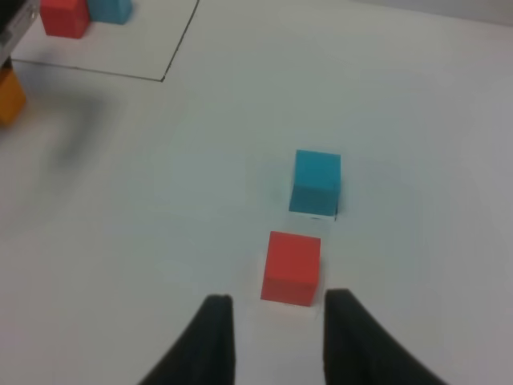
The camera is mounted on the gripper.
Which way would a fan aimed from the red block at (291, 276) at the orange block at (13, 99) push the air, right or left as seen by the camera?
left
For someone standing opposite the camera and facing it, is the orange block at (13, 99) to their right or left of the blue block at (316, 192)?
right
If the blue block at (316, 192) were slid left in the camera's view with the gripper held still, would the two get closer?
yes
